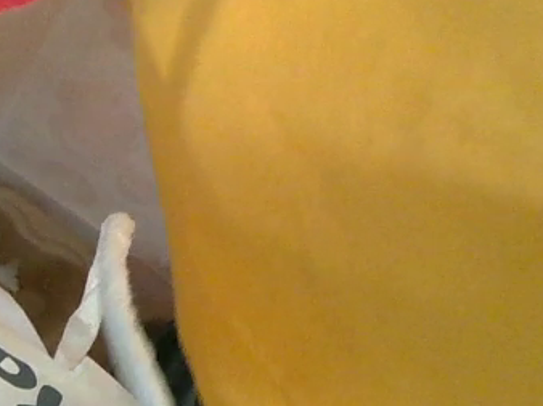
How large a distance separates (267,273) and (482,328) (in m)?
0.045

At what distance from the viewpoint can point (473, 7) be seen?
101mm

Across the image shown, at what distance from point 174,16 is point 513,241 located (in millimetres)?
84

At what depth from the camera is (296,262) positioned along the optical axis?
13.0cm

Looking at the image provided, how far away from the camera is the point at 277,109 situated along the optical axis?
12.6 centimetres

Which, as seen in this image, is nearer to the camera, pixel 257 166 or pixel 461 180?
pixel 461 180

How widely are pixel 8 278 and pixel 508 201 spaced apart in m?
0.312

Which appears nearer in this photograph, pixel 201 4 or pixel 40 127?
pixel 201 4

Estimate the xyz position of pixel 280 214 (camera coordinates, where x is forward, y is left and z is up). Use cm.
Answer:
(13.1, -0.2, -0.2)

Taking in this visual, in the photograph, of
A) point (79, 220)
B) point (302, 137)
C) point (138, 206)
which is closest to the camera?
point (302, 137)

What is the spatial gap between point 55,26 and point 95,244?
0.154 meters

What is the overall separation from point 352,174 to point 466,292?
29 millimetres

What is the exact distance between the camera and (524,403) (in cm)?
10.9

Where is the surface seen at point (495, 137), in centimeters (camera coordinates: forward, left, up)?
(10.2, -3.6, 1.1)

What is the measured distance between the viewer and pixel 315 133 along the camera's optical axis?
0.400 feet

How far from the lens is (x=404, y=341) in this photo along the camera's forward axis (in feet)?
0.391

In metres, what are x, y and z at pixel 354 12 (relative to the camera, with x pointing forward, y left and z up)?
(0.114, -0.015, 0.035)

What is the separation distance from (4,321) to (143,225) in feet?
0.662

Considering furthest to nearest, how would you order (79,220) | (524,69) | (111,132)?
(79,220) → (111,132) → (524,69)

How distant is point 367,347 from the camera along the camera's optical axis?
0.407 ft

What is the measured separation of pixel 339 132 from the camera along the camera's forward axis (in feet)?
0.390

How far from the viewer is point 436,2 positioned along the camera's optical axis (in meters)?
0.105

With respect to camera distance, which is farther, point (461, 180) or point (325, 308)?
point (325, 308)
